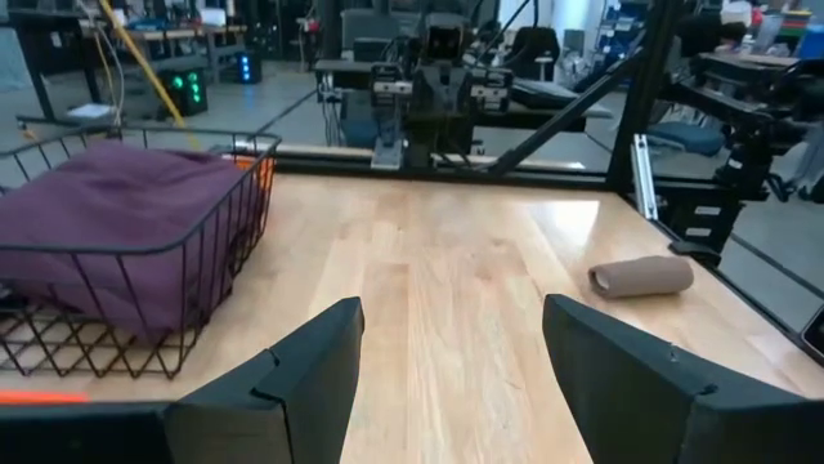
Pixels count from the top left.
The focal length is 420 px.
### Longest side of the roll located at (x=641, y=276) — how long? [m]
approximately 0.110 m

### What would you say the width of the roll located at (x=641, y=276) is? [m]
approximately 0.040 m

